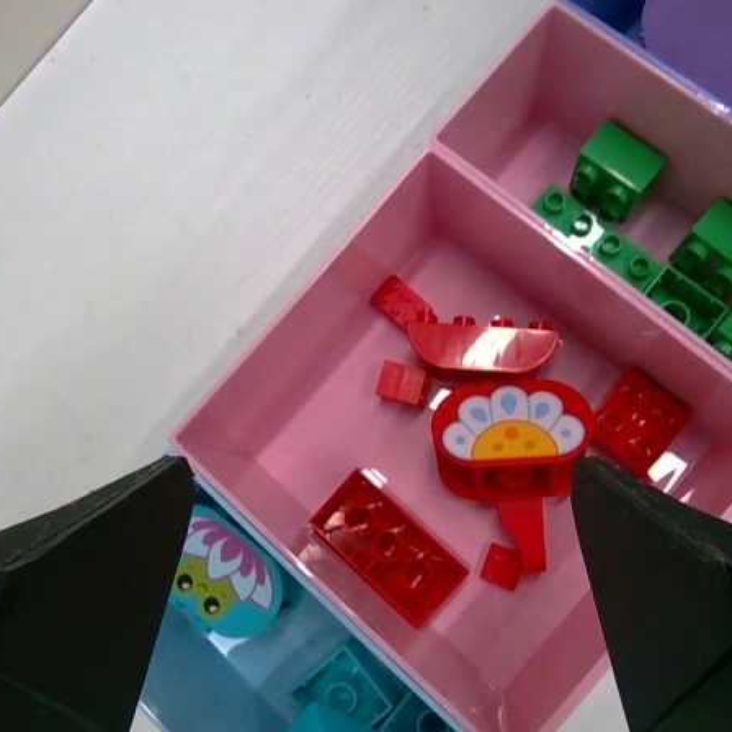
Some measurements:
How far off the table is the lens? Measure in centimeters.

29.6

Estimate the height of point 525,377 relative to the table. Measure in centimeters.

2.8

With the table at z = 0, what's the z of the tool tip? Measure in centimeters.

14.7

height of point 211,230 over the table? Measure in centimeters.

0.0

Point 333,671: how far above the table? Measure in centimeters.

2.6

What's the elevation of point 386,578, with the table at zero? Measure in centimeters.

2.3

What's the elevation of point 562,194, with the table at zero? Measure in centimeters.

1.9

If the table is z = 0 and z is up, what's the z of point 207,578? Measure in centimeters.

3.7

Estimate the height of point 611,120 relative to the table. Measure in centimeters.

3.7

